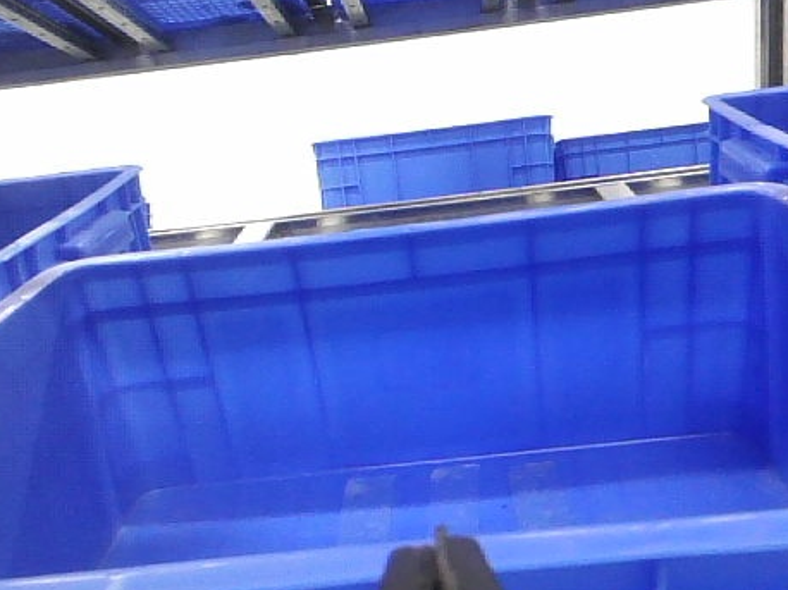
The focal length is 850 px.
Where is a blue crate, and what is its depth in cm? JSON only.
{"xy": [496, 153], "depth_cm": 155.4}
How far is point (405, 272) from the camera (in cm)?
50.1
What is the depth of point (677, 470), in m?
0.517
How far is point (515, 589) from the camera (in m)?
0.217
